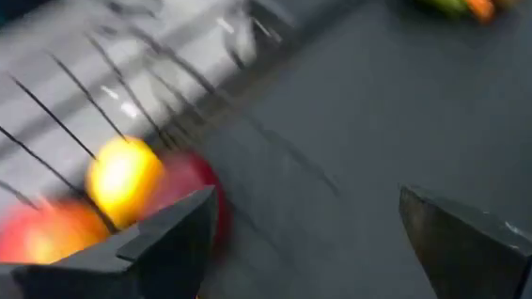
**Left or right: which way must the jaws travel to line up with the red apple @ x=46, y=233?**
left

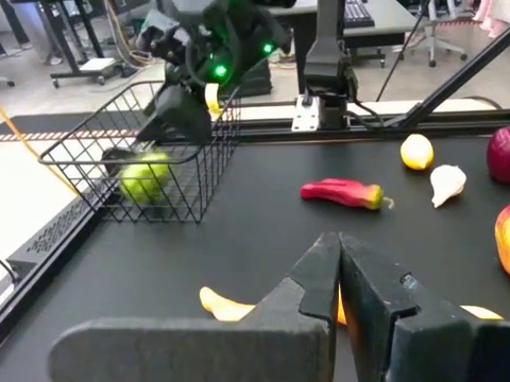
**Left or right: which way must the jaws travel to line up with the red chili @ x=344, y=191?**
right

